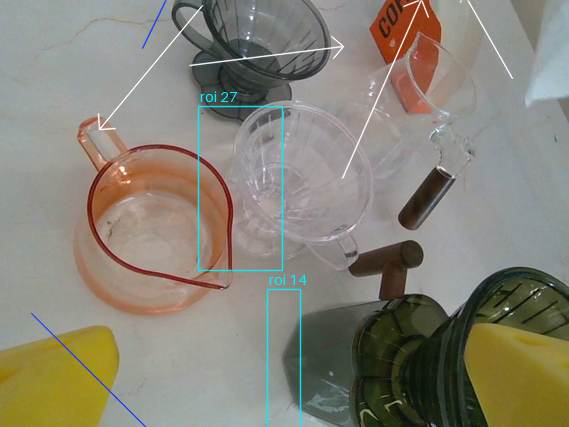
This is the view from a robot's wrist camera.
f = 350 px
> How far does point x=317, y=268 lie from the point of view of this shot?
Around 31cm.
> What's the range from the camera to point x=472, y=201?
Around 42cm.
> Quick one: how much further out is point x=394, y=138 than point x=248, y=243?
Around 11cm.
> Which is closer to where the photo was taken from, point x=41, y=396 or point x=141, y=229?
Point x=41, y=396.
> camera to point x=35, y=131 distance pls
Around 25cm.
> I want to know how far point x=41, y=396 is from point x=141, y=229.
Around 20cm.
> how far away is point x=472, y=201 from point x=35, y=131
Around 45cm.
